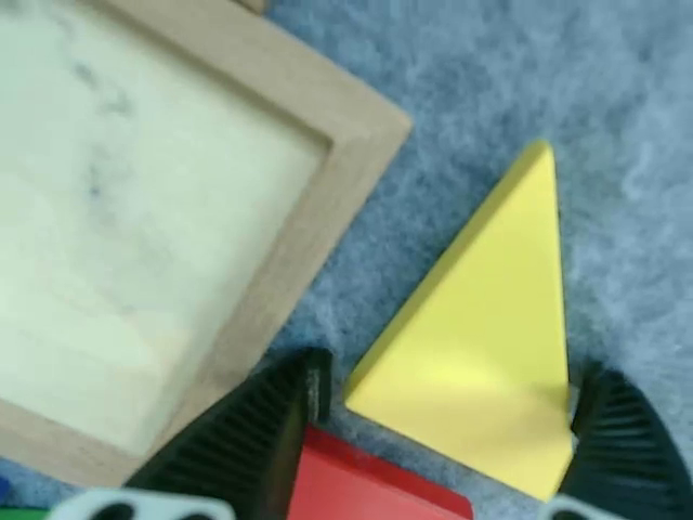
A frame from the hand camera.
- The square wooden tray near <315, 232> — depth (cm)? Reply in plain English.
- The camera sees the square wooden tray near <315, 232> at a depth of 9.2 centimetres.
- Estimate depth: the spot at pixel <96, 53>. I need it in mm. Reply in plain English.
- In this image, the depth of the spot at pixel <96, 53> is roughly 86 millimetres.
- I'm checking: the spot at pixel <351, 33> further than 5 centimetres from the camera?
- Yes.
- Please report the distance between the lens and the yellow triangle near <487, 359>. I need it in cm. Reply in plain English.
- The distance from the camera to the yellow triangle near <487, 359> is 10.5 centimetres.
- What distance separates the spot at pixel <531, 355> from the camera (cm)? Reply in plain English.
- In camera coordinates, the spot at pixel <531, 355> has a depth of 10.3 centimetres.
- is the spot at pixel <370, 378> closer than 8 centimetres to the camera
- No.
